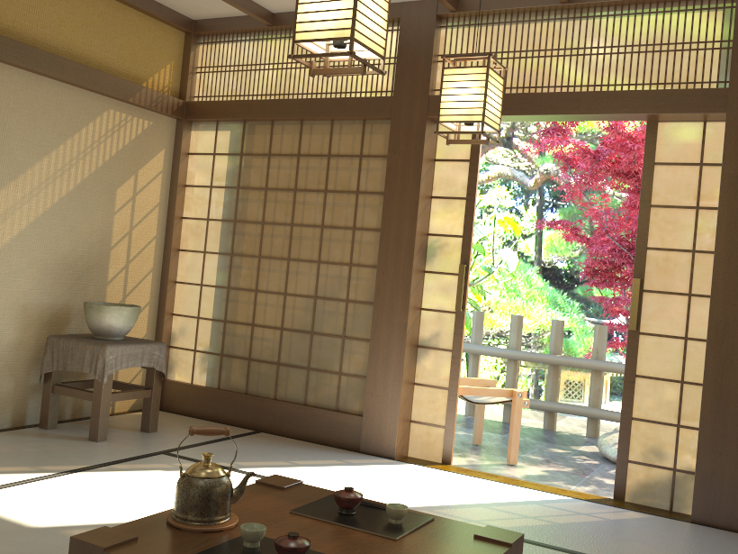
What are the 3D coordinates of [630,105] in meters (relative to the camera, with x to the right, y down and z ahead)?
(1.50, -0.98, 4.56)

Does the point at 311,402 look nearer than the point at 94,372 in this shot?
No

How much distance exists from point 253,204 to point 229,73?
1.04m

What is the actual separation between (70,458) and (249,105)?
2.77m

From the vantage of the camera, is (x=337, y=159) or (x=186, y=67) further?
(x=186, y=67)

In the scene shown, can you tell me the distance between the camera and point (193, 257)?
612cm

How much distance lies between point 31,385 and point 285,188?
214 cm

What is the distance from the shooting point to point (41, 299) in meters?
5.19

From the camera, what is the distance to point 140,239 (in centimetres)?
593

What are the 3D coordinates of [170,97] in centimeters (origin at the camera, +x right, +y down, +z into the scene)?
(-149, -134, 597)

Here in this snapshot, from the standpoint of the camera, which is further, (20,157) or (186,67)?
(186,67)

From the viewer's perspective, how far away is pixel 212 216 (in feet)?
19.9

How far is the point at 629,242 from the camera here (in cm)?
769

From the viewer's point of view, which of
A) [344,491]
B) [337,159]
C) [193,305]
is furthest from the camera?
[193,305]

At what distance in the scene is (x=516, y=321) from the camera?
302 inches

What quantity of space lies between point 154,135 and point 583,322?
6.81m

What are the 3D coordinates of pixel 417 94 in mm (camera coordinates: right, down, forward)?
(314, -1194, 5195)

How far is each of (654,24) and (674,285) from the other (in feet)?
4.97

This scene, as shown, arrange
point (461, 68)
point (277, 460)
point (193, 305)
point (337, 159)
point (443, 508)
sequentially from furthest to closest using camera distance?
1. point (193, 305)
2. point (337, 159)
3. point (277, 460)
4. point (443, 508)
5. point (461, 68)

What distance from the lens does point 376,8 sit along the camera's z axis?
2526 mm

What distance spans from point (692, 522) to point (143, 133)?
14.5 ft

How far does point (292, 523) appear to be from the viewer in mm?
2560

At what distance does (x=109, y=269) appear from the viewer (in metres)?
5.68
